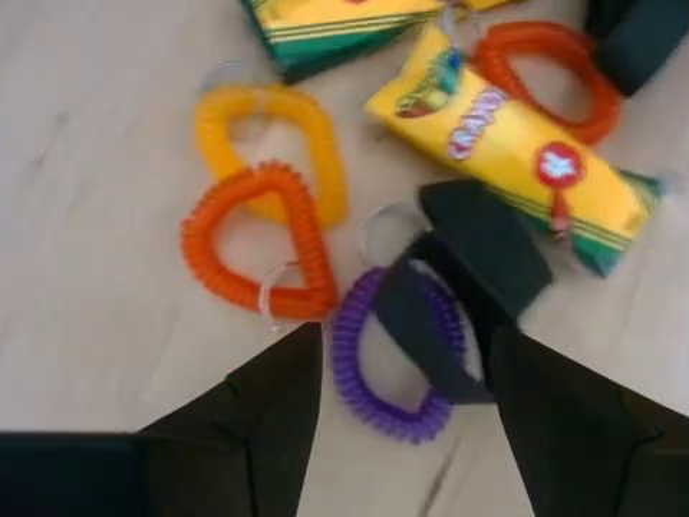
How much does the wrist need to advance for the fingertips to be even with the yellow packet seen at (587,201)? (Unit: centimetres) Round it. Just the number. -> 5
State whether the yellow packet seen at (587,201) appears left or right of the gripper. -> right
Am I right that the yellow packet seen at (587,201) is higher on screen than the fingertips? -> yes
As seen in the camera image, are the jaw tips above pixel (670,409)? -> yes
